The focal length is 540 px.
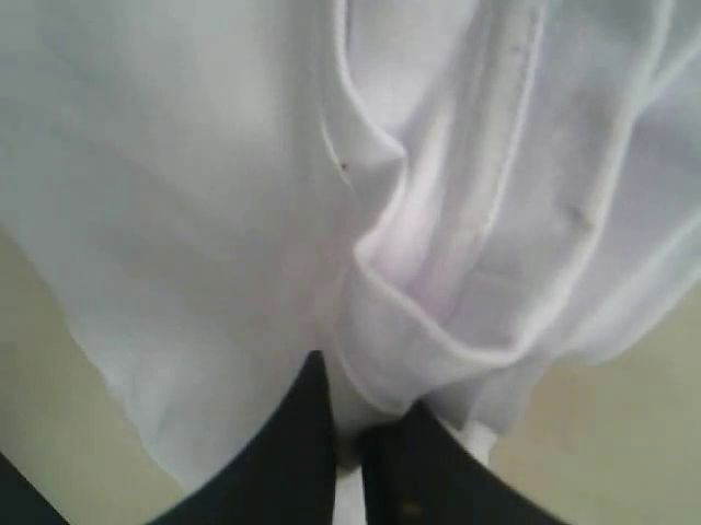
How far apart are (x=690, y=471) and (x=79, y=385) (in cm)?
27.9

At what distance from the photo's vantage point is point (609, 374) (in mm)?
128

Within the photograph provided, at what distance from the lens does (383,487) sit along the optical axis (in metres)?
0.08

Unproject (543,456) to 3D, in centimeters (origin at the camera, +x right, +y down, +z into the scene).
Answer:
(5.1, 5.6, 14.3)

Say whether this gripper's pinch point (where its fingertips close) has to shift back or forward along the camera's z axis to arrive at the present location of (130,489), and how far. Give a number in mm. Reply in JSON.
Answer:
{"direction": "forward", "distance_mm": 168}

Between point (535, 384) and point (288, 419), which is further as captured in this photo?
point (535, 384)

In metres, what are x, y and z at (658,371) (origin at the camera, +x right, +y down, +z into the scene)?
(0.069, 0.029, 0.121)

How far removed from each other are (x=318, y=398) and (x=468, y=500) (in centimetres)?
3.4

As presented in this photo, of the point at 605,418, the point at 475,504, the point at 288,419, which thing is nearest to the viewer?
the point at 475,504

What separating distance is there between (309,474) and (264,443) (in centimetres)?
1.1

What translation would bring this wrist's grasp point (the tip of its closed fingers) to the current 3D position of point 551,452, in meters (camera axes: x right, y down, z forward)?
(0.053, 0.023, 0.021)

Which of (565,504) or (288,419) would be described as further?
(565,504)

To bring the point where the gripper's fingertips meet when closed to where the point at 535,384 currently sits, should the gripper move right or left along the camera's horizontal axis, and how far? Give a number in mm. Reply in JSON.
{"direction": "right", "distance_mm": 48}

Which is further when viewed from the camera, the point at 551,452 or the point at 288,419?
the point at 551,452

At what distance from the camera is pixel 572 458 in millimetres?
138

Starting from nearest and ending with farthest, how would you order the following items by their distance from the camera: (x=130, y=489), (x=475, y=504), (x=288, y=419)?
(x=475, y=504) → (x=288, y=419) → (x=130, y=489)

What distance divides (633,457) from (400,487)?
0.09m

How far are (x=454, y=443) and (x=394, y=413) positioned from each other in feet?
0.04

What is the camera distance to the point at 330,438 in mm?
89

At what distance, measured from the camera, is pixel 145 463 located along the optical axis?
0.891 ft

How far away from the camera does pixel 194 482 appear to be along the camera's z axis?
0.784 ft

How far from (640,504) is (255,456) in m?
0.11

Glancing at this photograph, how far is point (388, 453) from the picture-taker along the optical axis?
79mm

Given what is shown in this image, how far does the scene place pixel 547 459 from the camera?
0.14 metres

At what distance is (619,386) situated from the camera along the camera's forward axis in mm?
127

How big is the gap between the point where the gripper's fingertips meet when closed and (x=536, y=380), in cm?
5.2

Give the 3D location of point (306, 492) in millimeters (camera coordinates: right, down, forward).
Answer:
(-5, 31, 67)
